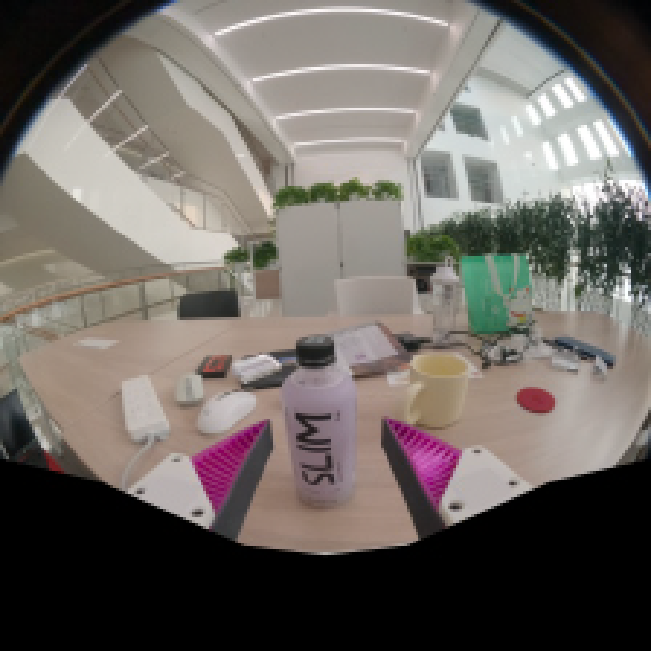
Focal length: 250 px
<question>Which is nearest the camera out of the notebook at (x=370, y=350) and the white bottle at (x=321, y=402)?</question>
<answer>the white bottle</answer>
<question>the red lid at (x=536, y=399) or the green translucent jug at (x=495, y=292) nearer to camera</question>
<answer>the red lid</answer>
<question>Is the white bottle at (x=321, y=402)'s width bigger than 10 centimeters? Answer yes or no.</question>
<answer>no</answer>
